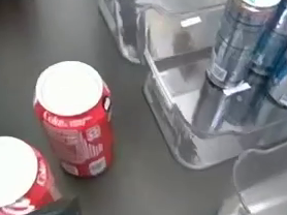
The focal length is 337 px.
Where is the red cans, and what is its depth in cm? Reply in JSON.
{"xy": [74, 117], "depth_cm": 27.7}
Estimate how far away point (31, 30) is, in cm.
46.9
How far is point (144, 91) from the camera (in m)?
0.441
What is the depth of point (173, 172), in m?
0.396
